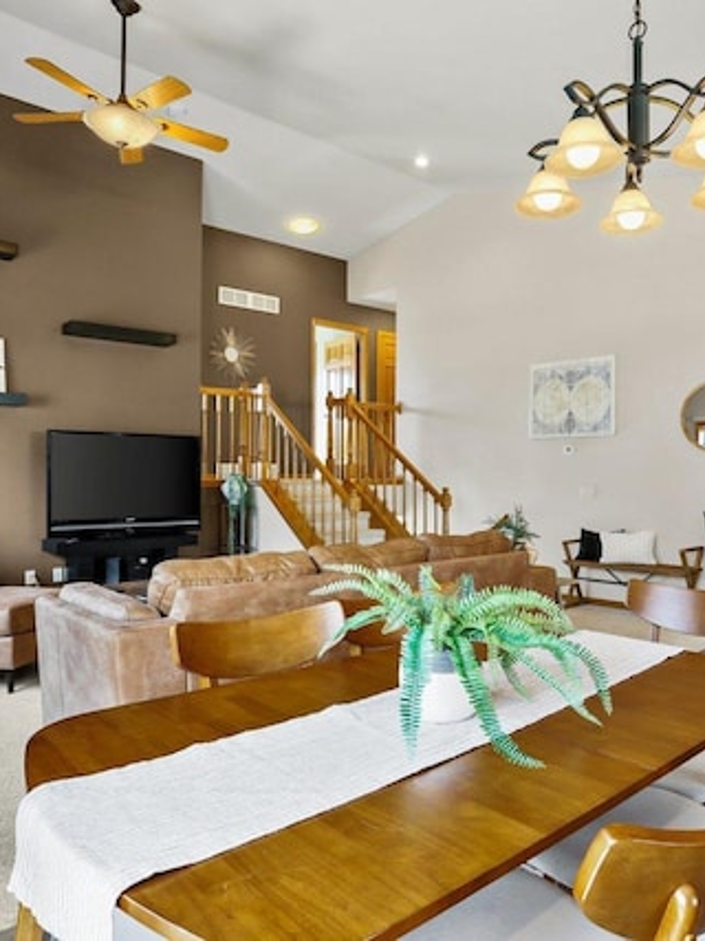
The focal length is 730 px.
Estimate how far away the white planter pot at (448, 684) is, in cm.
142.4
